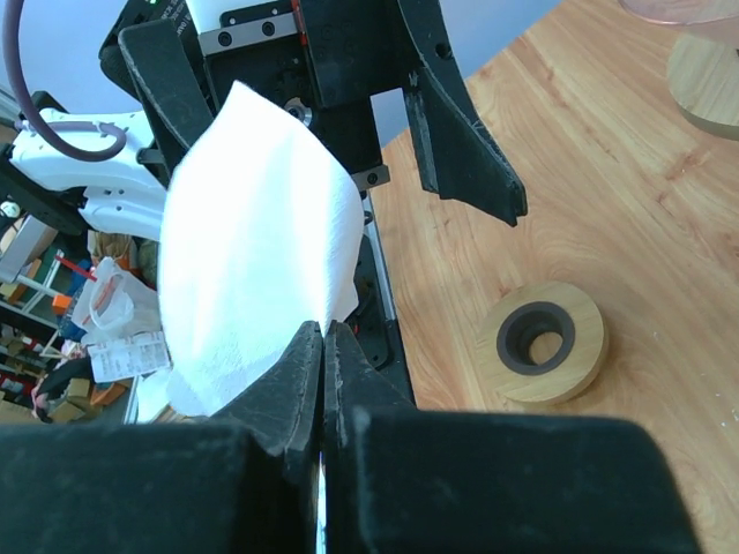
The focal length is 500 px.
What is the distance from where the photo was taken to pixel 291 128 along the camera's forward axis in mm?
150

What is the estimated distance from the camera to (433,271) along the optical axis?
0.535 metres

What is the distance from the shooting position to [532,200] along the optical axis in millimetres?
493

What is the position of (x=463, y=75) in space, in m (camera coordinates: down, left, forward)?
(-0.284, -0.131, 0.708)

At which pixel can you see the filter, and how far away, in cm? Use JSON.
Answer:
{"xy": [258, 247], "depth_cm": 15.5}

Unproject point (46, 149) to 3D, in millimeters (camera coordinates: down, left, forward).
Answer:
(-112, 282, 405)

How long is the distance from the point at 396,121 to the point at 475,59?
136mm

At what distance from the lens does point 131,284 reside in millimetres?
703

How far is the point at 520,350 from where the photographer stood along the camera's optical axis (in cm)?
41.1

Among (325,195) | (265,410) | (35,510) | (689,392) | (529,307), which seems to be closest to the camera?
(35,510)

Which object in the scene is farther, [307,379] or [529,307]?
[529,307]

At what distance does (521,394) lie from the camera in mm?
379

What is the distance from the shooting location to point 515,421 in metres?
0.035

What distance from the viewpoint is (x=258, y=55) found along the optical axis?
0.722 feet

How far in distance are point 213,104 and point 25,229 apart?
65.0cm

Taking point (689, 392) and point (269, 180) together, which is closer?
point (269, 180)

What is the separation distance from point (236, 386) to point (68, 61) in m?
0.667

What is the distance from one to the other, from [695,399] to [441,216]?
0.308 metres
